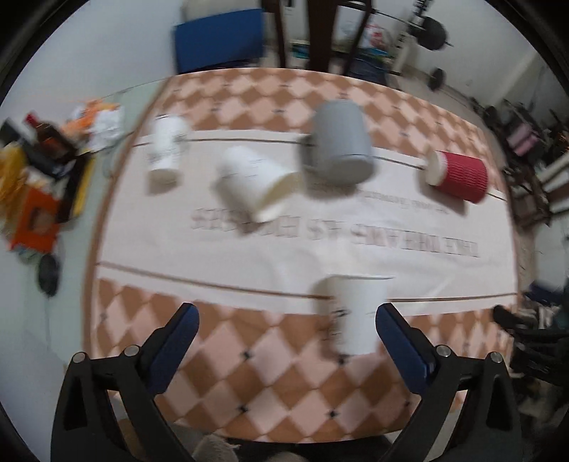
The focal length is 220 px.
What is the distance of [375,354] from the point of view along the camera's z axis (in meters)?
0.263

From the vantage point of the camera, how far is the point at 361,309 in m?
0.224

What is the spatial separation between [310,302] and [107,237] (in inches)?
14.12

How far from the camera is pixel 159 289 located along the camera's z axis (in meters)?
0.275

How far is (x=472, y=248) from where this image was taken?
309 mm

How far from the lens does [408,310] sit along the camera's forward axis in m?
0.280

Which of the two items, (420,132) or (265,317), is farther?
(420,132)

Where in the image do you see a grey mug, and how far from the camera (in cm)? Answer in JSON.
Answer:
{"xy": [341, 144], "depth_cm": 25.3}

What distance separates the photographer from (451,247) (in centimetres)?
30.7

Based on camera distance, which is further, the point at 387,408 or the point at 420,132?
the point at 420,132

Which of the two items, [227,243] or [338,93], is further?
[338,93]

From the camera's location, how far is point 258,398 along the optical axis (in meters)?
0.243

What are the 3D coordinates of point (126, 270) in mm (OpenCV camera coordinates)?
(-255, 47, 279)

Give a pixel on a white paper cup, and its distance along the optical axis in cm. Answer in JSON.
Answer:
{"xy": [355, 314], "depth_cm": 22.5}

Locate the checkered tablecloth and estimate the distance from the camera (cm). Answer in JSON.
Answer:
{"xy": [248, 362], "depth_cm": 25.7}

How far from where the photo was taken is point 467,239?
0.314 meters

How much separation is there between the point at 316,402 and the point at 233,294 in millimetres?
194

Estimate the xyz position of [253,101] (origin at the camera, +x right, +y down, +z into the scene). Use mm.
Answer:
(-65, -276, 364)

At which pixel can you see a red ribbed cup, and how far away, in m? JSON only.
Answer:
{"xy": [458, 176], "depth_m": 0.273}

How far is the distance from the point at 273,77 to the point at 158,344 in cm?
51.6

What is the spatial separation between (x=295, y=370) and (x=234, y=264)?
166mm
